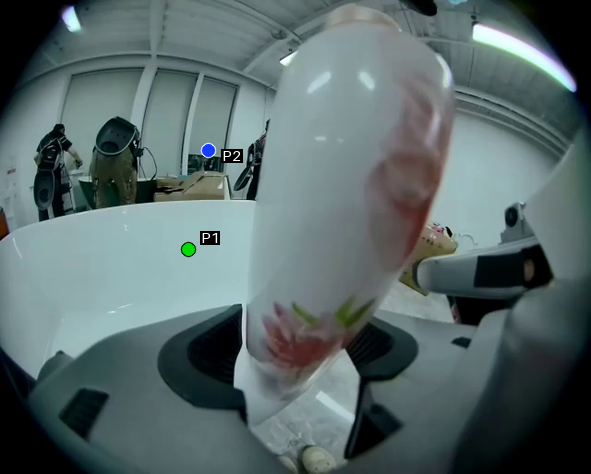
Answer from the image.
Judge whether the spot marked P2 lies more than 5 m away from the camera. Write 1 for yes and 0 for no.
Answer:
0
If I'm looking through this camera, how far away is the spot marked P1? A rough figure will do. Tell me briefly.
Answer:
I'd say 0.6 m.
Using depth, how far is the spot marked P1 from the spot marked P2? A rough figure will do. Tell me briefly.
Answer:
Close to 2.9 m.
